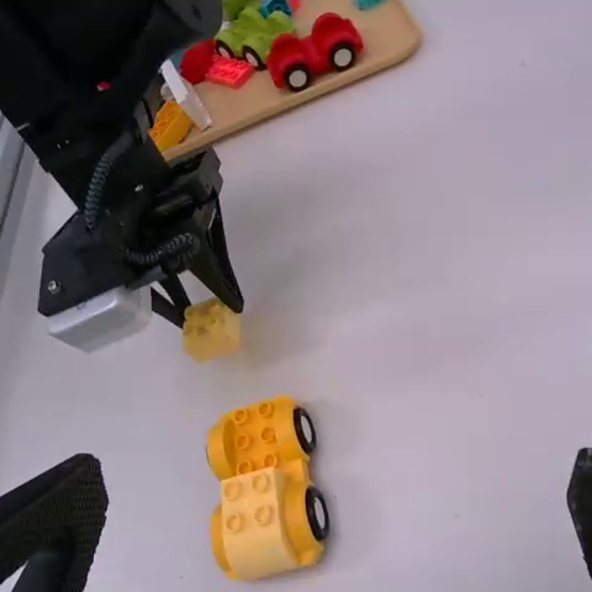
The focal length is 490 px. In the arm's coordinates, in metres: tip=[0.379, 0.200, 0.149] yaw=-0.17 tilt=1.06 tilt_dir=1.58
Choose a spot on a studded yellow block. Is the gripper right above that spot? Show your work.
Studded yellow block: at (211, 327)
Spot straight below the gripper: (446, 563)
Gap right in the image: about -0.128 m
Gap up in the image: about 0.135 m
Image right, in the arm's axes = (cos(yaw), sin(yaw)) = (cos(-0.17), sin(-0.17)) = (0.986, -0.169)
Image up, in the arm's axes = (-sin(yaw), cos(yaw)) = (0.169, 0.986)
Move = gap right * image right + gap up * image up = -0.128 * (0.986, -0.169) + 0.135 * (0.169, 0.986) = (-0.103, 0.155) m
Goal = tip + move = (0.379, 0.200) + (-0.103, 0.155) = (0.276, 0.355) m
Length of the move = sqrt((-0.103)^2 + 0.155^2) = 0.186 m
Lined up (within 0.02 m)? 0.186 >= 0.02, so no
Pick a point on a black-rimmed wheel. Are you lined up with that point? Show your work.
Black-rimmed wheel: at (318, 514)
Spot straight below the gripper: (446, 563)
Gap right in the image: about -0.064 m
Gap up in the image: about 0.024 m
Image right, in the arm's axes = (cos(yaw), sin(yaw)) = (cos(-0.17), sin(-0.17)) = (0.986, -0.169)
Image up, in the arm's axes = (-sin(yaw), cos(yaw)) = (0.169, 0.986)
Move = gap right * image right + gap up * image up = -0.064 * (0.986, -0.169) + 0.024 * (0.169, 0.986) = (-0.059, 0.034) m
Goal = tip + move = (0.379, 0.200) + (-0.059, 0.034) = (0.320, 0.234) m
Length of the move = sqrt((-0.059)^2 + 0.034^2) = 0.068 m
Lined up (within 0.02 m)? 0.068 >= 0.02, so no
